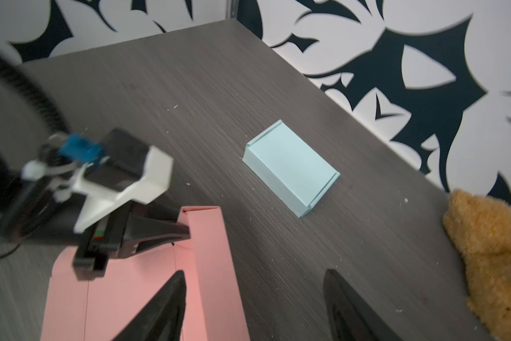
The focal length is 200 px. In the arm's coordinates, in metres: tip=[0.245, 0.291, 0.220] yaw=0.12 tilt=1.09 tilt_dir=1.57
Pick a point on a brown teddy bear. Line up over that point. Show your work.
Brown teddy bear: at (478, 220)
Going straight down, the gripper lands at: (228, 297)
Gap right in the image: about 0.407 m
Gap up in the image: about 0.104 m
Image right, in the arm's axes = (cos(yaw), sin(yaw)) = (cos(0.12), sin(0.12)) = (0.993, 0.120)
Image up, in the arm's axes = (-sin(yaw), cos(yaw)) = (-0.120, 0.993)
Move = gap right * image right + gap up * image up = 0.407 * (0.993, 0.120) + 0.104 * (-0.120, 0.993) = (0.392, 0.152) m
Target = tip + move = (0.245, 0.291) + (0.392, 0.152) = (0.637, 0.443) m
Length of the move = sqrt(0.392^2 + 0.152^2) = 0.420 m
Lined up before moving (within 0.02 m)? 0.420 >= 0.02, so no
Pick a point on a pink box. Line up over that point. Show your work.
Pink box: at (91, 309)
Going straight down, the gripper lands at: (228, 297)
Gap right in the image: about -0.150 m
Gap up in the image: about -0.006 m
Image right, in the arm's axes = (cos(yaw), sin(yaw)) = (cos(0.12), sin(0.12)) = (0.993, 0.120)
Image up, in the arm's axes = (-sin(yaw), cos(yaw)) = (-0.120, 0.993)
Move = gap right * image right + gap up * image up = -0.150 * (0.993, 0.120) + (-0.006) * (-0.120, 0.993) = (-0.148, -0.024) m
Target = tip + move = (0.245, 0.291) + (-0.148, -0.024) = (0.097, 0.267) m
Length of the move = sqrt((-0.148)^2 + (-0.024)^2) = 0.150 m
Lined up before moving (within 0.02 m)? 0.150 >= 0.02, so no
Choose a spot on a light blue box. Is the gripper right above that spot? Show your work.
Light blue box: at (295, 172)
Going straight down, the gripper lands at: (228, 297)
Gap right in the image: about 0.111 m
Gap up in the image: about 0.179 m
Image right, in the arm's axes = (cos(yaw), sin(yaw)) = (cos(0.12), sin(0.12)) = (0.993, 0.120)
Image up, in the arm's axes = (-sin(yaw), cos(yaw)) = (-0.120, 0.993)
Move = gap right * image right + gap up * image up = 0.111 * (0.993, 0.120) + 0.179 * (-0.120, 0.993) = (0.089, 0.191) m
Target = tip + move = (0.245, 0.291) + (0.089, 0.191) = (0.334, 0.482) m
Length of the move = sqrt(0.089^2 + 0.191^2) = 0.211 m
Lined up (within 0.02 m)? 0.211 >= 0.02, so no
